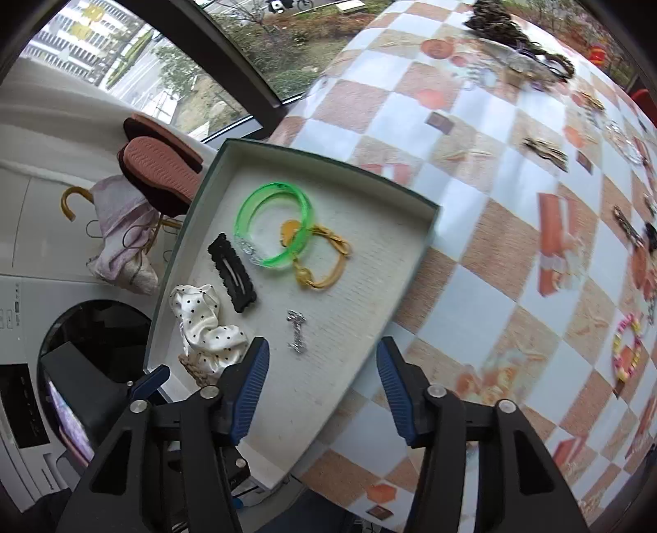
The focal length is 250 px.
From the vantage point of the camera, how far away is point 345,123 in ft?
0.692

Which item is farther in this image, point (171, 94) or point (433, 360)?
point (171, 94)

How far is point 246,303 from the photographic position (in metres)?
0.214

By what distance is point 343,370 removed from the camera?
0.646ft

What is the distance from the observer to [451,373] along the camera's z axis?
0.174 meters

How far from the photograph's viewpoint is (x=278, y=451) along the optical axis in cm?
21.2

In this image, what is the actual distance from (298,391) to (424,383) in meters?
0.152

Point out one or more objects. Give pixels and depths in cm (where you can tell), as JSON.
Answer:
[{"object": "washing machine", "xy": [49, 328]}, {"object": "shallow white tray", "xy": [393, 262], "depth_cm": 18.9}, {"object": "checkered tablecloth", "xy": [492, 204], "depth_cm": 17.0}, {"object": "small silver chain", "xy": [297, 332]}, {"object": "yellow cord tie", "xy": [324, 262]}, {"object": "pink bead bracelet", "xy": [626, 349]}]

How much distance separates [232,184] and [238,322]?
0.144 meters

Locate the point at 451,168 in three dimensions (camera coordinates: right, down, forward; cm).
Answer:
(11.1, -9.6, 18.2)

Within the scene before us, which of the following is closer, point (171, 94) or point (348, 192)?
point (348, 192)

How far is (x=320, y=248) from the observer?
0.207 metres

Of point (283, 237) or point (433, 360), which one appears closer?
point (433, 360)

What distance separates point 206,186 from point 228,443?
9.12 inches

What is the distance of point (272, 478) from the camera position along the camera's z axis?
7.66 inches

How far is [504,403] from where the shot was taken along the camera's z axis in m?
0.063

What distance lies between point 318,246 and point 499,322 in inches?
6.46

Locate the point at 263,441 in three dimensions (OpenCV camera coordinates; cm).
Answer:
(-6.1, 16.8, 21.8)
